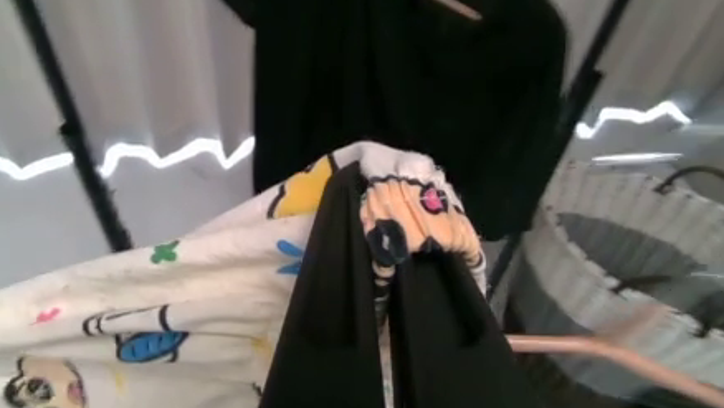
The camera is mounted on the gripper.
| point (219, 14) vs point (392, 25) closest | point (392, 25) |
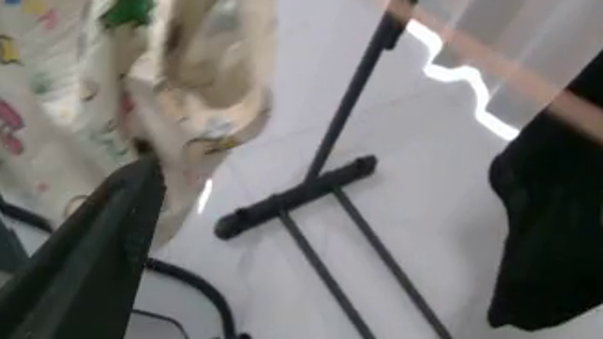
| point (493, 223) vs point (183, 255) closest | point (183, 255) |
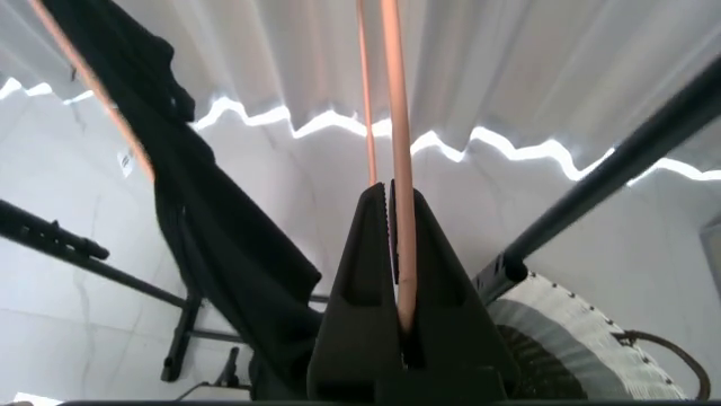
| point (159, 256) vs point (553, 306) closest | point (553, 306) |
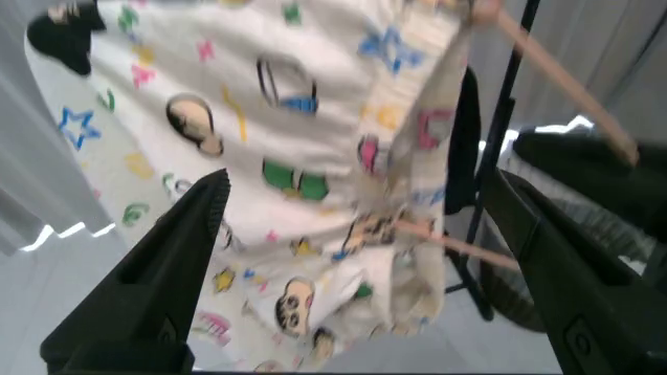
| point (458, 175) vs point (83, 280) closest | point (458, 175) |
